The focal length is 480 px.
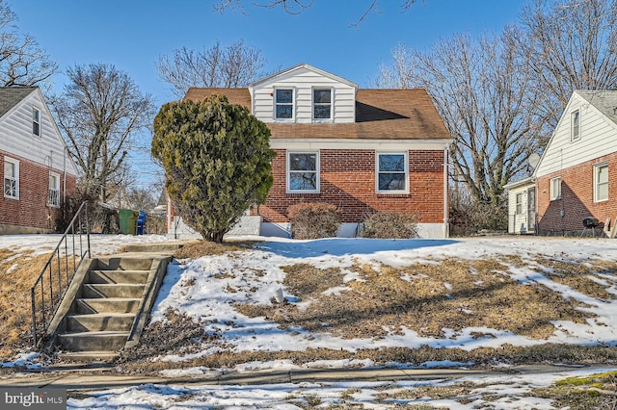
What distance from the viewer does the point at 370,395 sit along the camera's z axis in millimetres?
4383

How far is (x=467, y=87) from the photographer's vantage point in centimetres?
2953

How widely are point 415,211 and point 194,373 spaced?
11.5 metres

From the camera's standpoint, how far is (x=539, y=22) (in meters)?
27.1

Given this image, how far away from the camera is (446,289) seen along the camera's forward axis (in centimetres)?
779

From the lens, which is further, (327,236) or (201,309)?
(327,236)

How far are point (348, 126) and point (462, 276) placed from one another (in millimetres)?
9380

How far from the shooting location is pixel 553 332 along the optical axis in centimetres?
661

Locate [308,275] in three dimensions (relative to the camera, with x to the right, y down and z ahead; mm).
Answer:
(8, 1223, 8312)

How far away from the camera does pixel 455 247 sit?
968cm

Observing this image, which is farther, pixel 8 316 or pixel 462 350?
pixel 8 316

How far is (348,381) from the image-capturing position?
16.6ft

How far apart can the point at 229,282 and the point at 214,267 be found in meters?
0.57

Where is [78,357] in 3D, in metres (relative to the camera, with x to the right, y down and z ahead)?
(-2.97, 1.98, 6.23)

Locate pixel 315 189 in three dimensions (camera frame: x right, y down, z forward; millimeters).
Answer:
(239, -526, 15930)

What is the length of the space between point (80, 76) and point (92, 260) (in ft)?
108

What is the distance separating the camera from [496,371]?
5.45 meters

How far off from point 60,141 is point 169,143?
14.6 m

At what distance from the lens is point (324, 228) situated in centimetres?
1359

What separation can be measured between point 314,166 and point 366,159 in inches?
68.6

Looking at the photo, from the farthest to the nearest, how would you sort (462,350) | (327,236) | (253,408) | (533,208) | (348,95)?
(533,208) > (348,95) > (327,236) > (462,350) > (253,408)

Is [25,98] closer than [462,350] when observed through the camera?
No

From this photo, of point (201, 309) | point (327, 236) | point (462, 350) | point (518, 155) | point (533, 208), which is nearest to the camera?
point (462, 350)
